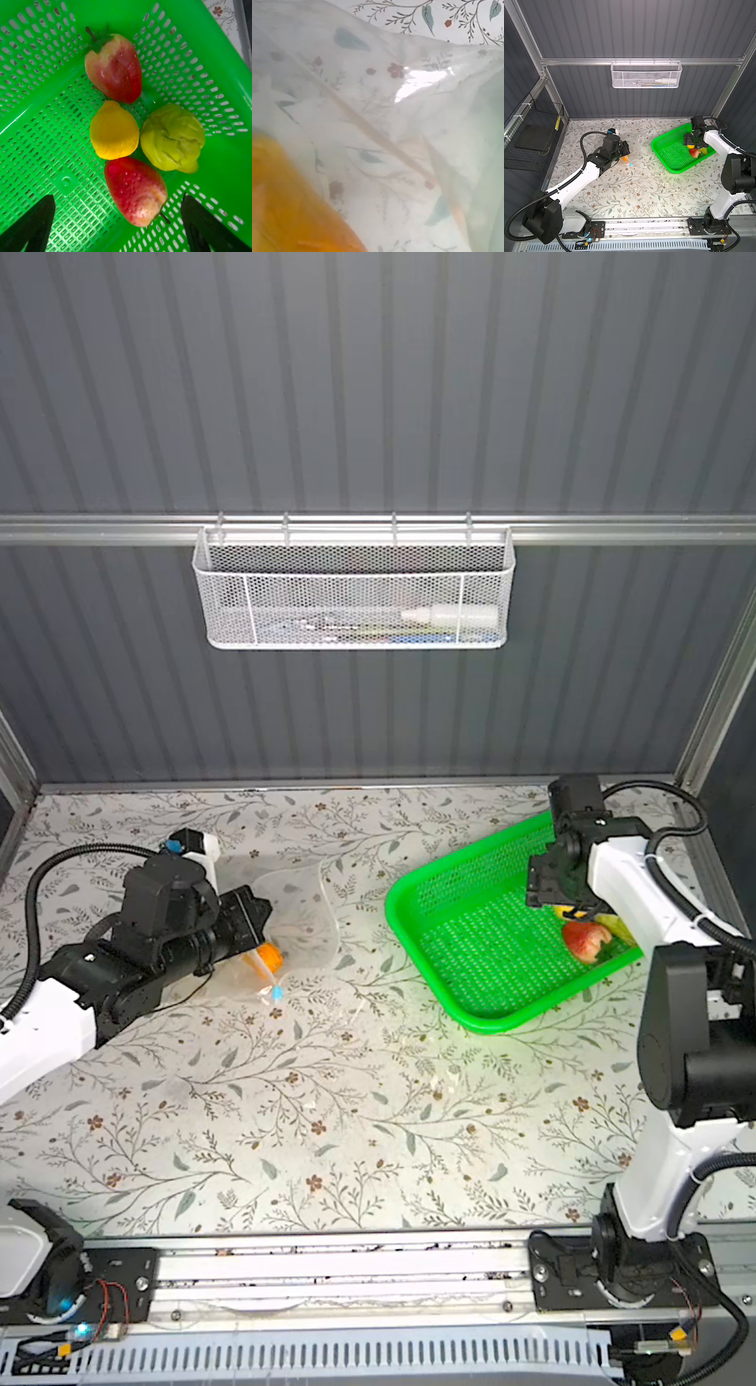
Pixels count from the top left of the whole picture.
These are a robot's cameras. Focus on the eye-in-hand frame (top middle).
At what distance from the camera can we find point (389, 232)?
284 millimetres

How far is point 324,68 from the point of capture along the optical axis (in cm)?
28.8

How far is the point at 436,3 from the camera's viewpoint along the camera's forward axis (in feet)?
1.158

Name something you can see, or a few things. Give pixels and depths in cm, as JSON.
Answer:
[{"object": "bag", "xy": [324, 89], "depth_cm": 28.4}]

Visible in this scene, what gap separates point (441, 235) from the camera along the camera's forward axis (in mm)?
294

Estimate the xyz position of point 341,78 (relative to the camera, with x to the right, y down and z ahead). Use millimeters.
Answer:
(-25, -36, 288)

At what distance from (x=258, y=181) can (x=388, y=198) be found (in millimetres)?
109

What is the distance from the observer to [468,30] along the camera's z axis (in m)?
0.358

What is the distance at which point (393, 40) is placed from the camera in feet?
1.055

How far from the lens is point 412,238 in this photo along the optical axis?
0.287 metres

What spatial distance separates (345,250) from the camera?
190 mm

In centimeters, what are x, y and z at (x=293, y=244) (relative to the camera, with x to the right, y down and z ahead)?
(-3.6, 5.3, 19.1)
